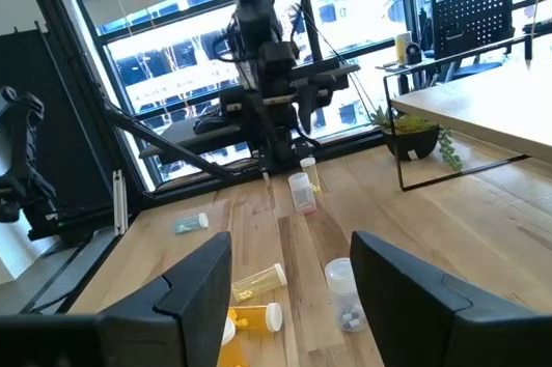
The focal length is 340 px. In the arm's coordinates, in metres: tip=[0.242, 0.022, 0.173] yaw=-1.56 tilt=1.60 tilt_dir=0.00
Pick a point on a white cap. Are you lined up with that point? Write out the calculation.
White cap: pixel (273, 309)
Where the gripper would land, going straight down: below the picture
Offset right in the picture ≈ -0.046 m
Offset up in the picture ≈ 0.174 m
Picture right, in the arm's axes = (cos(yaw), sin(yaw)) = (cos(-1.56), sin(-1.56)) = (0.011, -1.000)
Picture up, in the arm's axes = (-sin(yaw), cos(yaw)) = (1.000, 0.011)
Move = offset right × picture right + offset up × picture up = -0.046 × (0.011, -1.000) + 0.174 × (1.000, 0.011) = (0.173, 0.048) m
New position = tip + move = (0.242, 0.022) + (0.173, 0.048) = (0.415, 0.070) m
Length of the move = √(0.173² + 0.048²) = 0.180 m
Lined up (within 0.02 m)? 0.180 ≥ 0.02, so no
